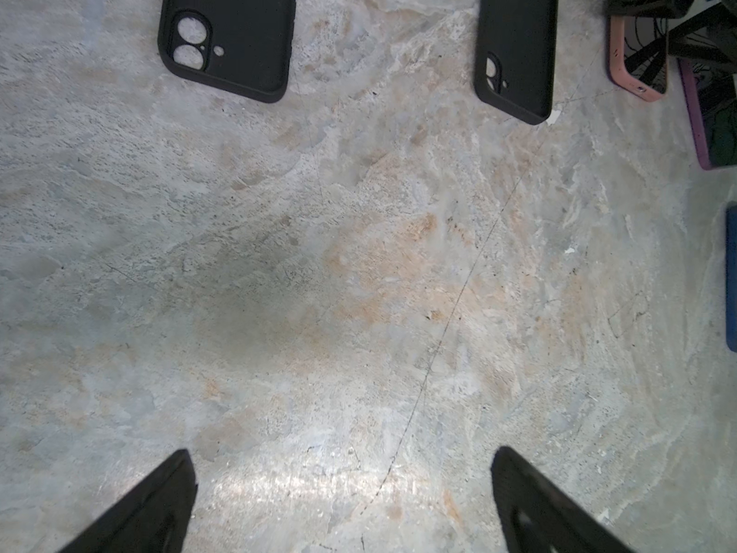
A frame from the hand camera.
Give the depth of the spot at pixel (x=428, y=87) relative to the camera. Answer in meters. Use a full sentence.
In camera coordinates, the spot at pixel (x=428, y=87) has a depth of 0.247 meters.
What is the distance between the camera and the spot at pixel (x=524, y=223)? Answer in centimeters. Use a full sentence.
From the lens, the spot at pixel (x=524, y=223) is about 26.7 centimeters away.
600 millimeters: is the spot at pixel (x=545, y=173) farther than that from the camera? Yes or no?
no
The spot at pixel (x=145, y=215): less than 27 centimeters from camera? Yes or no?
yes
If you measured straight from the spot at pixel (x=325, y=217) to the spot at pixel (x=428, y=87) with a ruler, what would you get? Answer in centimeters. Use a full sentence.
As the crow flies, the spot at pixel (x=325, y=217) to the spot at pixel (x=428, y=87) is 13.0 centimeters.
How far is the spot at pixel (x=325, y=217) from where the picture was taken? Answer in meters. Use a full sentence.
In camera coordinates, the spot at pixel (x=325, y=217) has a depth of 0.205 meters.
